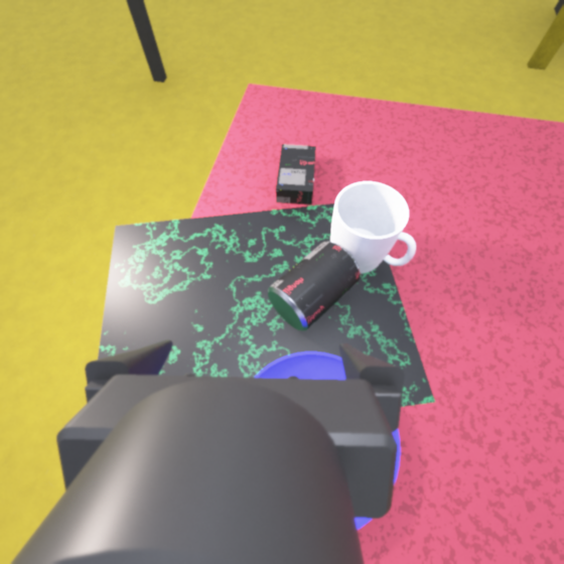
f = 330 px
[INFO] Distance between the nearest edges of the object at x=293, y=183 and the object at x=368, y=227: 3 inches
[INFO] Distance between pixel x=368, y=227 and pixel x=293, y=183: 6 inches
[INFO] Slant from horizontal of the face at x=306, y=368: 21 deg
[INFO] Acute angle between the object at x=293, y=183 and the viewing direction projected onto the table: 6 deg
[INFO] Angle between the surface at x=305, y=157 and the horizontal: 0 deg
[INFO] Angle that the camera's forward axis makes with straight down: 28 deg
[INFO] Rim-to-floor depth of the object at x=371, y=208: 4 inches
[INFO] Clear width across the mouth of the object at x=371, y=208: 4 inches
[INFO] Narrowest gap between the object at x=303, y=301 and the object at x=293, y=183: 4 inches
